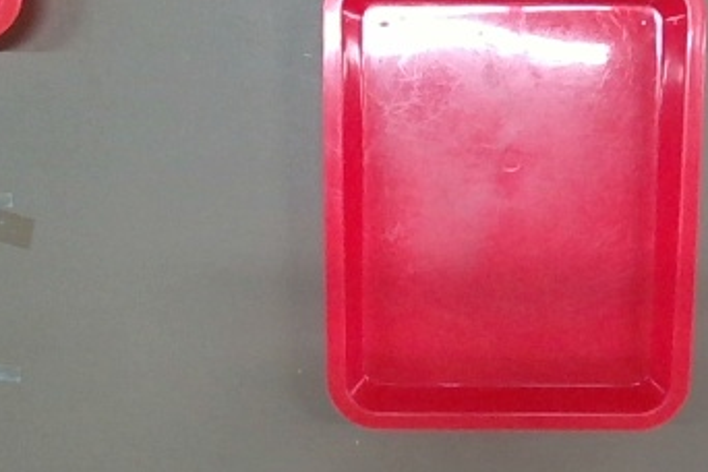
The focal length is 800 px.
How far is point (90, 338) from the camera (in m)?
0.603
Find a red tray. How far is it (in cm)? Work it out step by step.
Position in the image: (512, 195)
Edges: (326, 194), (698, 194)
Span in pixels = 698 - 326 = 372 px
Real span ≈ 26.4 cm
Depth = focal length · real span / span in pixels = 800 · 26.4 / 372 = 56.8 cm
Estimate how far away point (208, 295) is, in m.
0.600
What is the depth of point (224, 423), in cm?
61.3
